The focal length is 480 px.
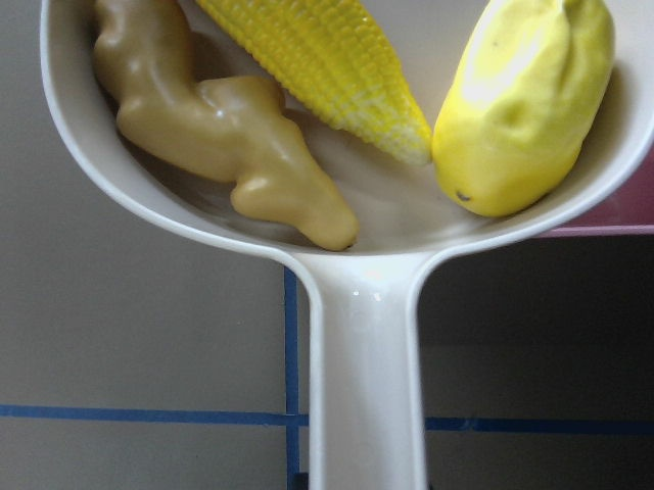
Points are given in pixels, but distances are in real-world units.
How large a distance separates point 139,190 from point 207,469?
1.016ft

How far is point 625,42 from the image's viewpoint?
0.576 feet

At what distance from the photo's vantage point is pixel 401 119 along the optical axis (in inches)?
7.04

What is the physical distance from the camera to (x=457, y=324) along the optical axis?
14.42 inches

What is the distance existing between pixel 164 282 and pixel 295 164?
0.269m

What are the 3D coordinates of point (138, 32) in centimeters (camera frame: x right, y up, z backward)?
(-6.7, 7.7, -16.9)

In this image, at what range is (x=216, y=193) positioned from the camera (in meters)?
0.189

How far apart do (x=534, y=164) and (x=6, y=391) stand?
0.458 m

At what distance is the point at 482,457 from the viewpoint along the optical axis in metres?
0.364

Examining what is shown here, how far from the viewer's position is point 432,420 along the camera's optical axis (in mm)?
368

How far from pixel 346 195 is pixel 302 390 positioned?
229 millimetres

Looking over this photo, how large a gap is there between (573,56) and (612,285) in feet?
0.830

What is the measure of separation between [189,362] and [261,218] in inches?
10.28

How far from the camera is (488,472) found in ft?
1.192

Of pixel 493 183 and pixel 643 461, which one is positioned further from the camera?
pixel 643 461

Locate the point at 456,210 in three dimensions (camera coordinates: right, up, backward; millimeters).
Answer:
(52, 15, -191)

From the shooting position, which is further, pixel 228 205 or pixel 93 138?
pixel 228 205

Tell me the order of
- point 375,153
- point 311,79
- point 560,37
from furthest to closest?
1. point 375,153
2. point 311,79
3. point 560,37

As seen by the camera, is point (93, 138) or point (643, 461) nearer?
point (93, 138)

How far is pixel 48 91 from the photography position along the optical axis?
0.157 meters

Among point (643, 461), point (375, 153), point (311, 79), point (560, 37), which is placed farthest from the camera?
point (643, 461)

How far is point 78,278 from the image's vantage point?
0.406 metres

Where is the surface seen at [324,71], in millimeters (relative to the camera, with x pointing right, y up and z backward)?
(-1, 65, -176)
